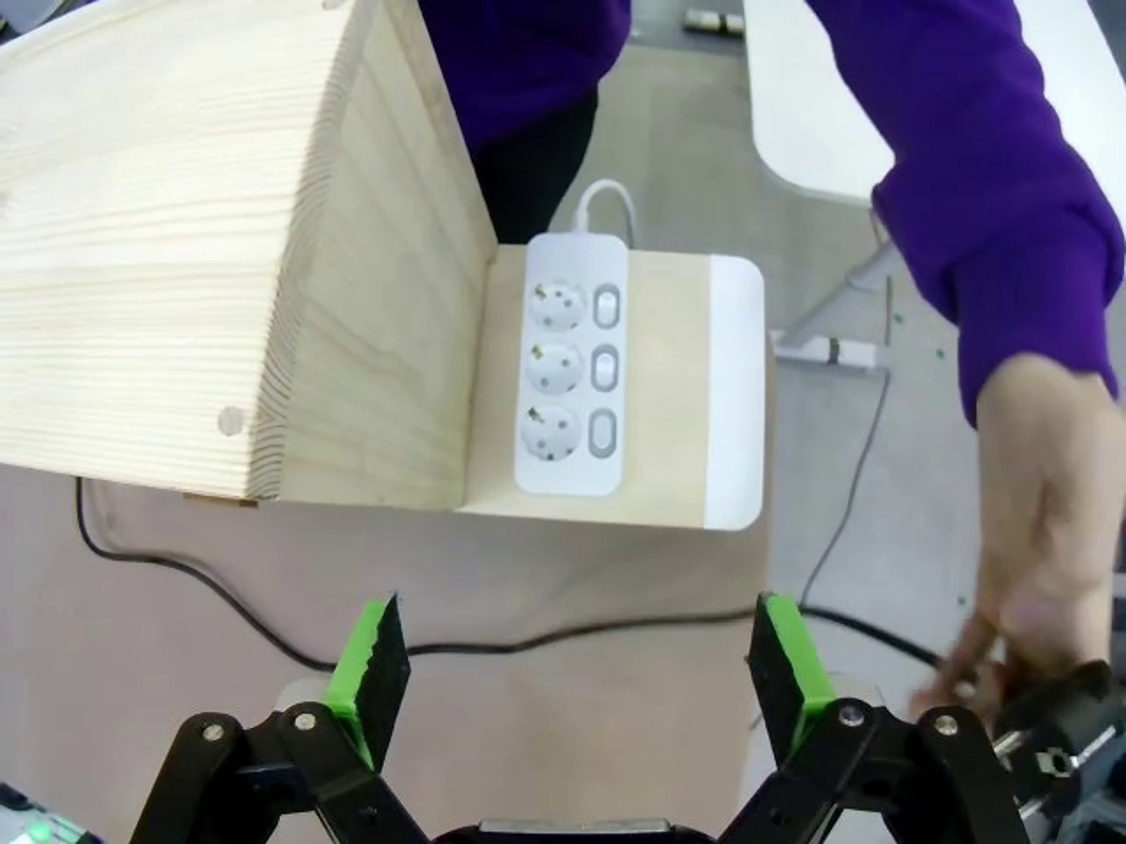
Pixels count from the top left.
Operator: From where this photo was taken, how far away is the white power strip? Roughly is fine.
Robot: 42 centimetres.
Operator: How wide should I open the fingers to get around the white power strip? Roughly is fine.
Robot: 7 centimetres.
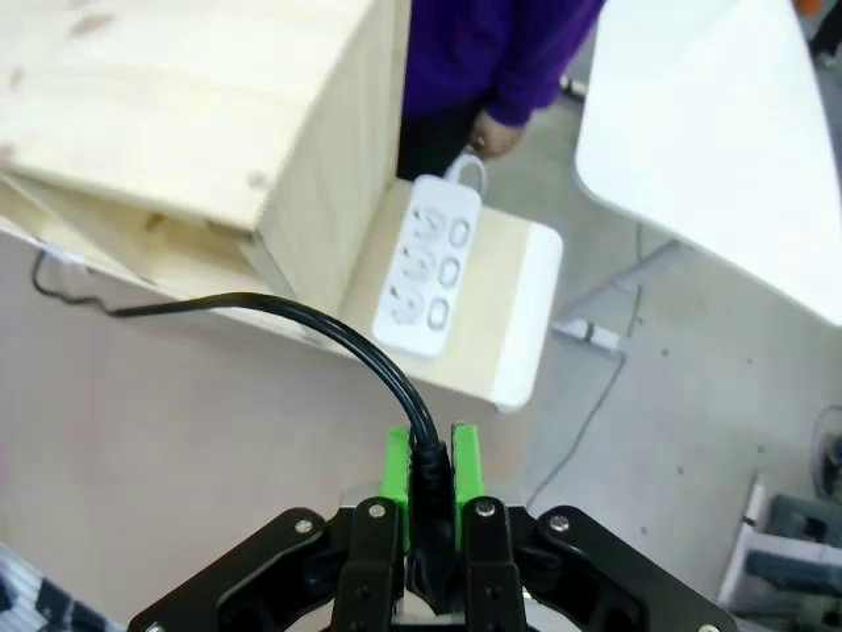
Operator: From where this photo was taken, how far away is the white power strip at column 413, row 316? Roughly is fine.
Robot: 43 centimetres.
